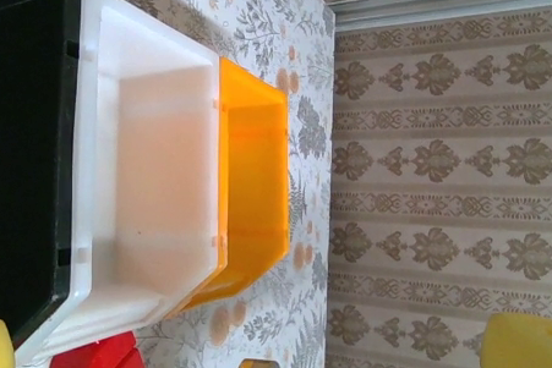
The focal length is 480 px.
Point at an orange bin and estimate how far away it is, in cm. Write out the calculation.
Position in the image: (253, 108)
Edge pixels: (231, 295), (266, 83)
Span in the image = √((266 - 231)² + (295 - 83)²) = 215 px
Physical span ≈ 17.7 cm
Depth = focal length × physical span / span in the image = 480 × 17.7 / 215 = 39.5 cm
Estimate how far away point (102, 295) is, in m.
0.293
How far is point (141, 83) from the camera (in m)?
0.327
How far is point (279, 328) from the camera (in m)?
0.607
